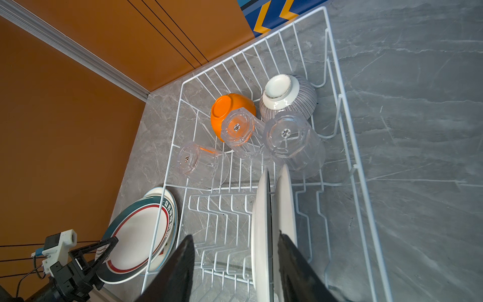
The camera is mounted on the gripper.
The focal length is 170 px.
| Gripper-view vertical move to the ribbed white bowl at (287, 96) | up |
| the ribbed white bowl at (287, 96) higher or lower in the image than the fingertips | higher |
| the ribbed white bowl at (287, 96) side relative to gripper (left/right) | right |
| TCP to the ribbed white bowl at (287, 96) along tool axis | 24 cm |
